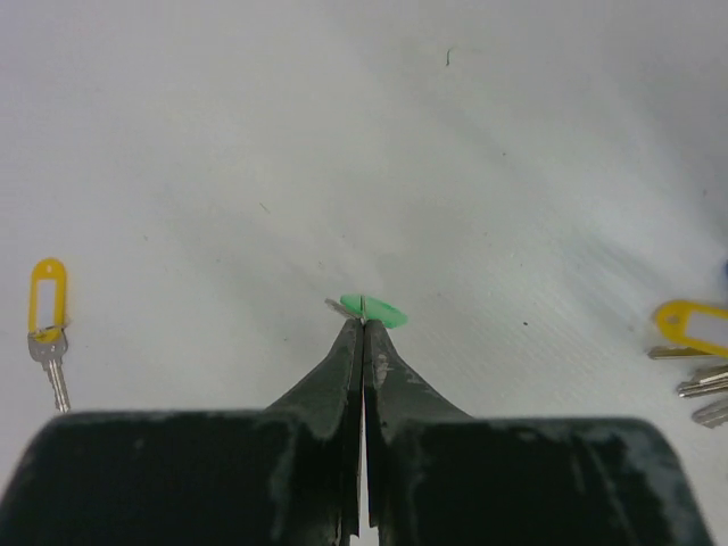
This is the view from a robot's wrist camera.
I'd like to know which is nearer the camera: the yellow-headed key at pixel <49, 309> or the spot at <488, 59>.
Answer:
Should be the spot at <488, 59>.
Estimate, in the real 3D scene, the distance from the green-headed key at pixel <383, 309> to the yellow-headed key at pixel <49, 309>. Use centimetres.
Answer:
About 19.7 cm.
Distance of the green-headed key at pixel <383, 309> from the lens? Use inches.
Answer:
I'd estimate 8.9 in.
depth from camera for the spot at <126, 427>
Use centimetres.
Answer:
3.3 cm.
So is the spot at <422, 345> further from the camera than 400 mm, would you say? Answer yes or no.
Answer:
no
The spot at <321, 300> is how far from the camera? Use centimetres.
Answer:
Maybe 23.2 cm.
